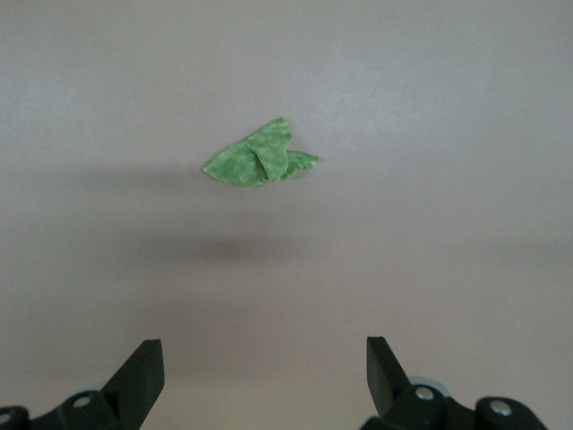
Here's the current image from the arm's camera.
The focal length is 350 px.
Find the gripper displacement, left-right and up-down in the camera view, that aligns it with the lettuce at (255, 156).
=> Left by 0.029 m, then up by 0.103 m.
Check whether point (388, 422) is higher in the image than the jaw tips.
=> No.
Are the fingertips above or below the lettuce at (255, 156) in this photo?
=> Below.
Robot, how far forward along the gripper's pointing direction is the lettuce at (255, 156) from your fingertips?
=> 0.294 m.
